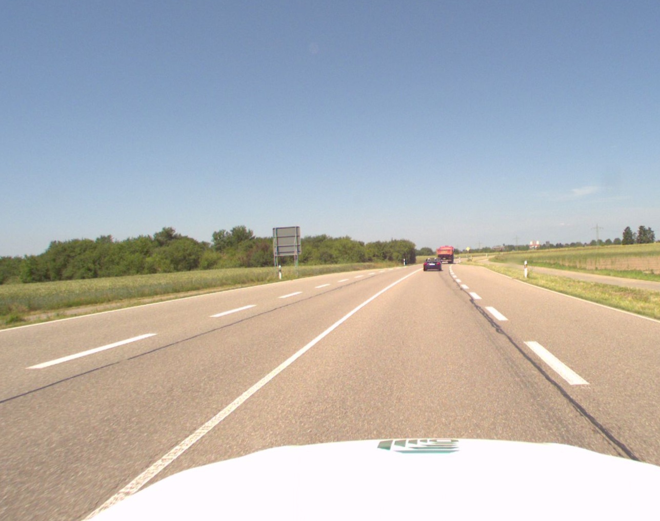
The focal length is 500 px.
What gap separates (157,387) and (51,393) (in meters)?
1.14

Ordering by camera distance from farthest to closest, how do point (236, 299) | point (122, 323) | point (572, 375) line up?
1. point (236, 299)
2. point (122, 323)
3. point (572, 375)

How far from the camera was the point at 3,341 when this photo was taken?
1079cm

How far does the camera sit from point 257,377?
21.8ft

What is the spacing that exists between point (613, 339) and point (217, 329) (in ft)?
26.4

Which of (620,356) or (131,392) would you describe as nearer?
(131,392)

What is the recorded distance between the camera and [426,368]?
6.67 m

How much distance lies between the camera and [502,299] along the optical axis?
16352 mm

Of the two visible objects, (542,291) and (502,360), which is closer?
(502,360)

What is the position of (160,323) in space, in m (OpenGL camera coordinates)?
(-3.94, -1.48, -12.91)

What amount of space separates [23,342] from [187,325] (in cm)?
299

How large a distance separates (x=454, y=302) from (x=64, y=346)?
35.0 ft

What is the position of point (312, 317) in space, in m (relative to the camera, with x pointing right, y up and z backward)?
(-0.34, -1.42, -12.90)

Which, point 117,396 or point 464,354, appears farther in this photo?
point 464,354

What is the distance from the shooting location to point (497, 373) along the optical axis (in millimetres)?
6090

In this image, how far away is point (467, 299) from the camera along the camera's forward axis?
1664 centimetres

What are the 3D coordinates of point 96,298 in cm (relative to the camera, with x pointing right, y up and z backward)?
(-1293, -208, -3105)

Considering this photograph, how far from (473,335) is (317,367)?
3607 mm

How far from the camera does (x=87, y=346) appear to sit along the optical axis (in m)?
9.73

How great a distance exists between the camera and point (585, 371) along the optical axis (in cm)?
602

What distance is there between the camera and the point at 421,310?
44.8 ft

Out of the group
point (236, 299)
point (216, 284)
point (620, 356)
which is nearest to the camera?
point (620, 356)

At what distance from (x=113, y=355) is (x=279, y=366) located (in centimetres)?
312
